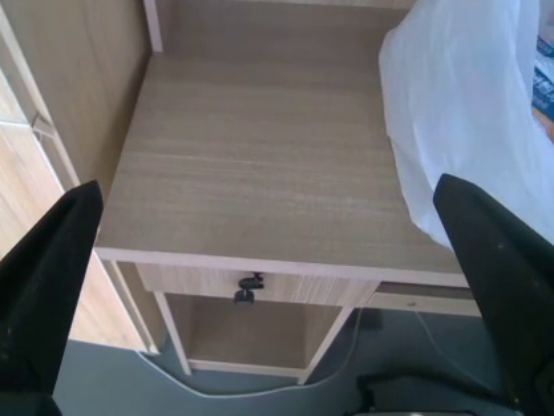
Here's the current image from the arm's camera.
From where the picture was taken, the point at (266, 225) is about 477 mm away.
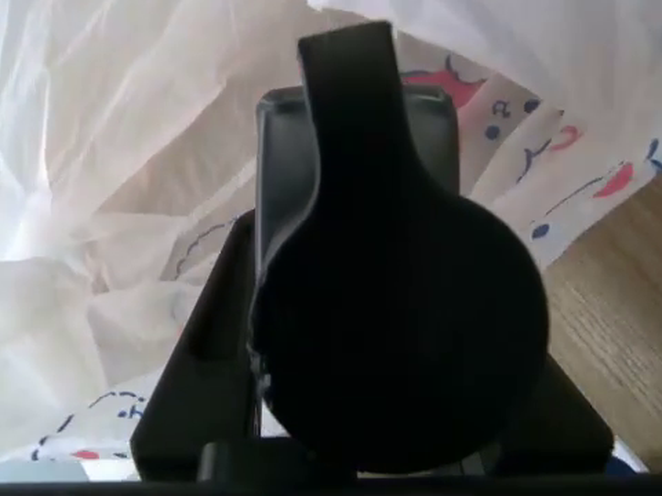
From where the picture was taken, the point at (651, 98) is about 130 mm away.
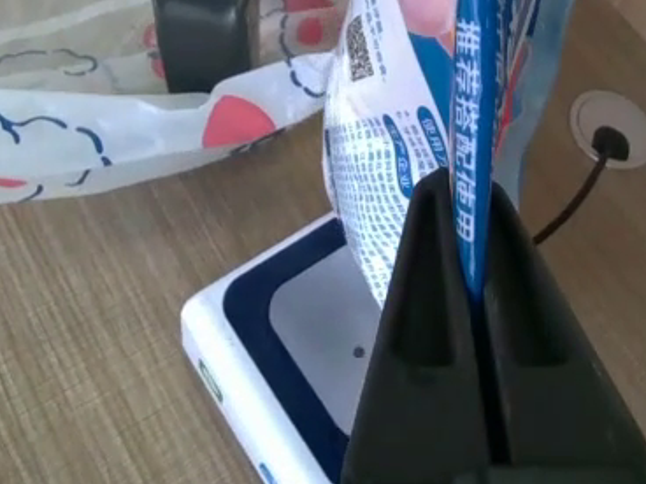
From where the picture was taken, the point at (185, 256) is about 276 mm away.
